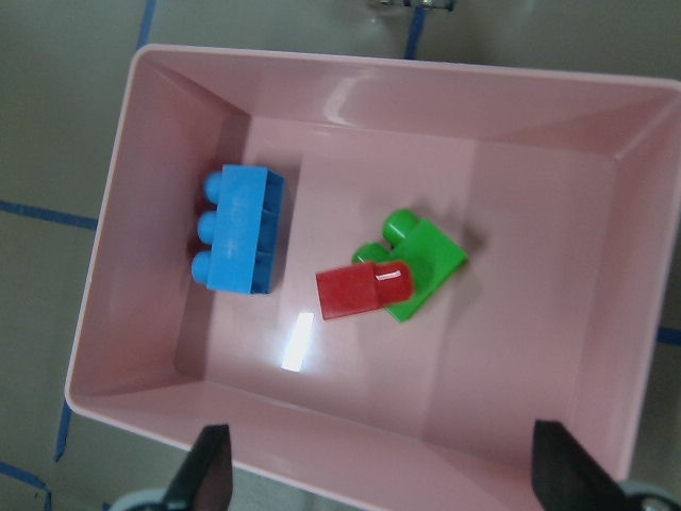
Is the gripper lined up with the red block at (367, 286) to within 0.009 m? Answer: no
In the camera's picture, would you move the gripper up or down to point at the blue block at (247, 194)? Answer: up
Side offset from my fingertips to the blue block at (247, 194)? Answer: 0.085 m left
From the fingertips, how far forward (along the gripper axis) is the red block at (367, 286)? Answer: 0.152 m
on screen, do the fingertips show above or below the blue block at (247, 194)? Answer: below
